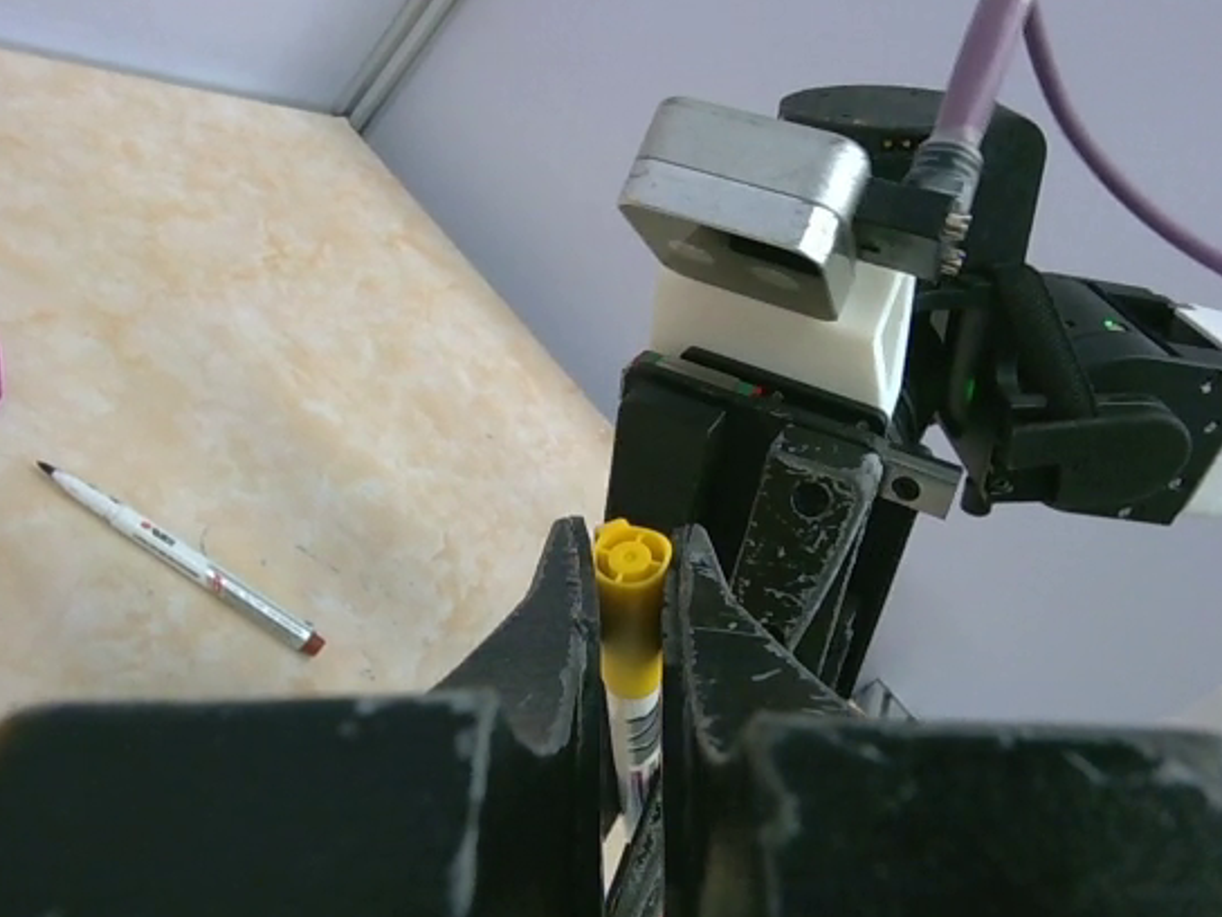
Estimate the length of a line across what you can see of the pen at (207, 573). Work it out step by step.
Physical span ≈ 13.5 cm
Edges: (39, 461), (320, 648)
Span in the image = √((320 - 39)² + (648 - 461)²) = 338 px
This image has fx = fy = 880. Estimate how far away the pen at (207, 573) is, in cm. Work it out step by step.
Depth = focal length × physical span / span in the image = 880 × 13.5 / 338 = 35.1 cm
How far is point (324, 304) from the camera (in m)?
0.577
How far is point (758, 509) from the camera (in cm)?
18.2
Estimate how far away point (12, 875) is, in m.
0.030
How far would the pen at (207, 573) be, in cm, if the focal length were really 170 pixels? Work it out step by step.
Depth = focal length × physical span / span in the image = 170 × 13.5 / 338 = 6.8 cm
